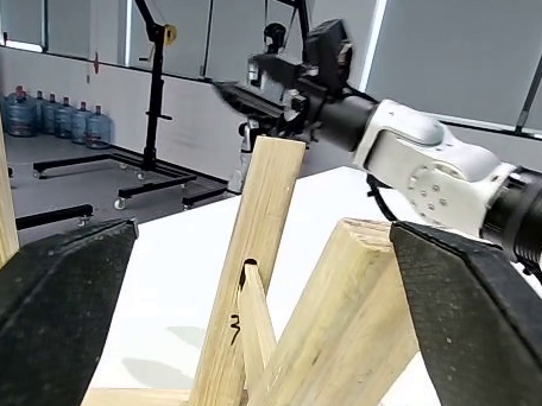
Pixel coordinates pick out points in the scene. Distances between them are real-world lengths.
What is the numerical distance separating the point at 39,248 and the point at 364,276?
0.08 m

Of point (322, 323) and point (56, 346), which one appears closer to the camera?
point (56, 346)

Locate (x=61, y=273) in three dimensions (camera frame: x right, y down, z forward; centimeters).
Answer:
(-3.8, 1.3, 6.6)

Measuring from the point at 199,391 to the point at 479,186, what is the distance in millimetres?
248

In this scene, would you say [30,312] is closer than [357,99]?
Yes

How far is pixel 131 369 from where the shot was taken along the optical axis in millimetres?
326

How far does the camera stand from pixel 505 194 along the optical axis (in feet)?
0.85

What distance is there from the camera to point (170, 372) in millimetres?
330

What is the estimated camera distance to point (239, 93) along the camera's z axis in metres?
0.32

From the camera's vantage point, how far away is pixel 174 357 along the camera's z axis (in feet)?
1.15

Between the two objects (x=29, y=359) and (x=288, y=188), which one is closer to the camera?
(x=29, y=359)

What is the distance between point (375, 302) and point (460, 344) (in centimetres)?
3.6

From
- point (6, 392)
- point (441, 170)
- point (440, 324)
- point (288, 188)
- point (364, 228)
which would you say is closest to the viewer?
point (6, 392)

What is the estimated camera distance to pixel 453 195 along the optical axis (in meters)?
0.27

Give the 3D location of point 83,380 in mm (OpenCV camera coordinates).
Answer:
(-38, 36, 73)

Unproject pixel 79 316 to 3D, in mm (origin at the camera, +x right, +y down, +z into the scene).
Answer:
(-38, 22, 72)

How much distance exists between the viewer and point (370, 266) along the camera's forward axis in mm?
97

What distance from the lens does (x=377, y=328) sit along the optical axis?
10.5 centimetres

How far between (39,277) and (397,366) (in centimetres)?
9.9

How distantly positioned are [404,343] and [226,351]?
0.15 metres

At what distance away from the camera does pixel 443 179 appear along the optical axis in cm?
27.6

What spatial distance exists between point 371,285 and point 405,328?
0.72 inches

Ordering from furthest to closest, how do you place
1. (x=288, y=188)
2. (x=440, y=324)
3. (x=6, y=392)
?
(x=288, y=188) → (x=440, y=324) → (x=6, y=392)
